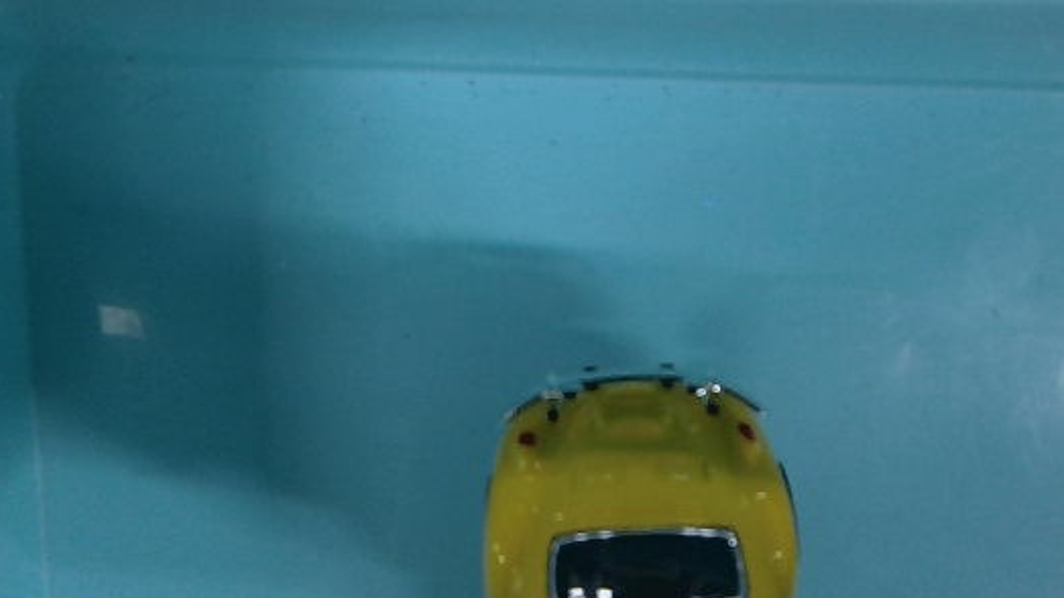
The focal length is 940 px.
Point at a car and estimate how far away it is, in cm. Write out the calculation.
Position in the image: (645, 552)
Endpoints: (485, 543), (798, 543)
Size in the image = 798 - 485 = 313 px
Physical size: about 4.4 cm
Distance from the camera = focal length * physical size / size in the image = 940 * 4.4 / 313 = 13.2 cm
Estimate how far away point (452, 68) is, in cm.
17.4
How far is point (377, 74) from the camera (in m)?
0.18
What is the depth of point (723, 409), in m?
0.14
